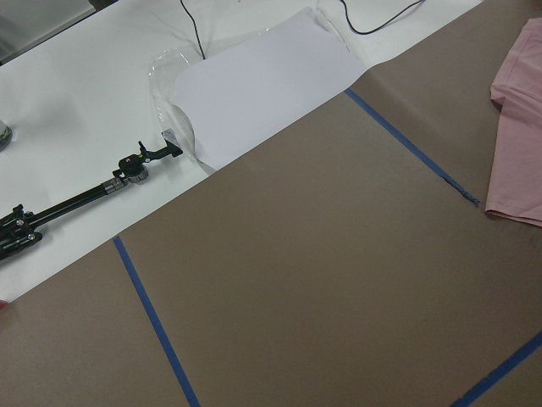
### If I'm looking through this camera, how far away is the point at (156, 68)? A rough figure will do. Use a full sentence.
The point at (156, 68) is at a depth of 840 mm.

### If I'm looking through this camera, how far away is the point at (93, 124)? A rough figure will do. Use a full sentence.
The point at (93, 124) is at a depth of 797 mm.

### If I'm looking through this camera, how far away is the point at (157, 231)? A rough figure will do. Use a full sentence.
The point at (157, 231) is at a depth of 542 mm.

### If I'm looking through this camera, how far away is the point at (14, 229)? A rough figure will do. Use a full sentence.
The point at (14, 229) is at a depth of 656 mm.

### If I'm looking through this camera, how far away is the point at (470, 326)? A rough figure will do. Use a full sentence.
The point at (470, 326) is at a depth of 422 mm.

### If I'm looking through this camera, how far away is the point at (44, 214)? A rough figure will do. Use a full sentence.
The point at (44, 214) is at a depth of 683 mm.

